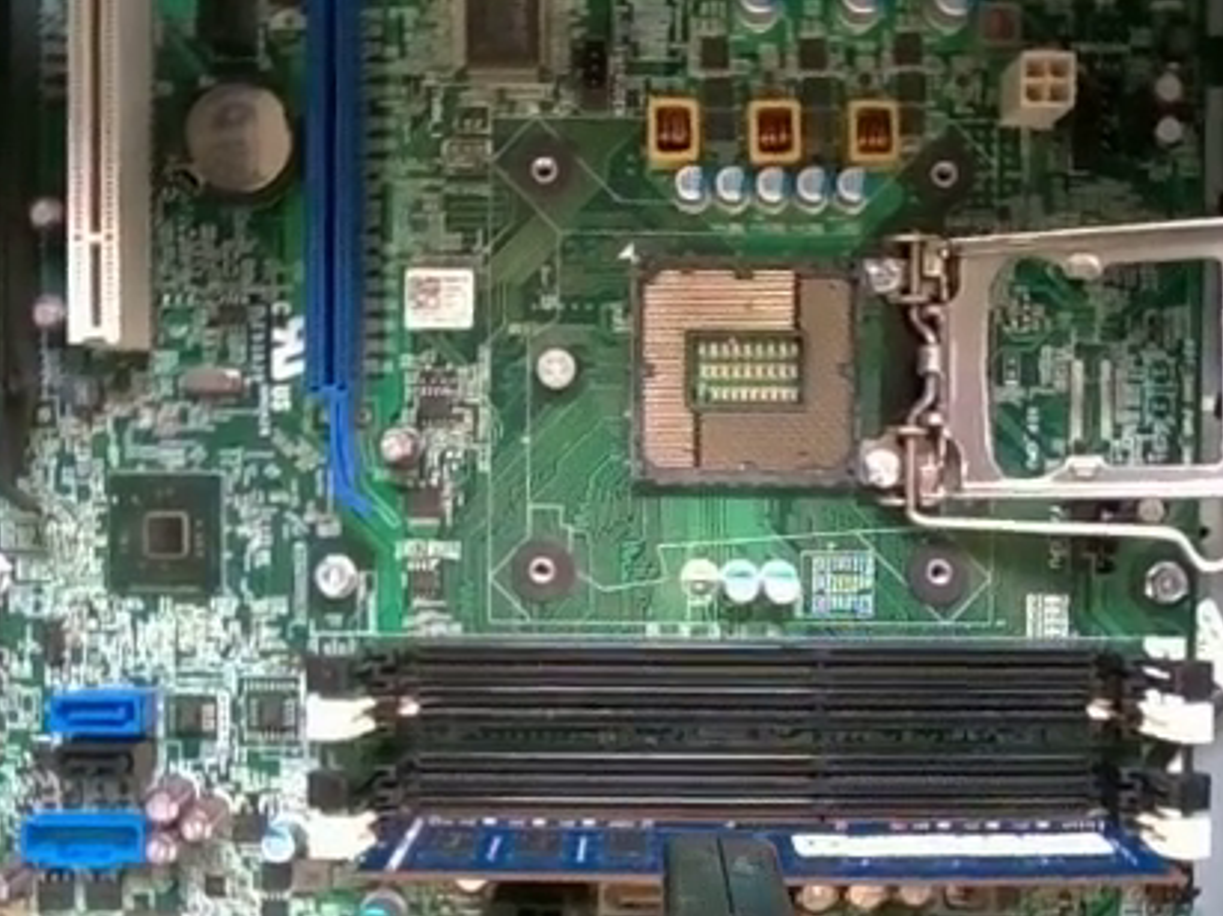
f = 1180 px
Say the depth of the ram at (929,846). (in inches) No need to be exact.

~8 in

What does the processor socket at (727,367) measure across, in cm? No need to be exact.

~4 cm

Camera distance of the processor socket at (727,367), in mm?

~221 mm

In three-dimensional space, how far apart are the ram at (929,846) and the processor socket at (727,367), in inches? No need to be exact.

~4 in

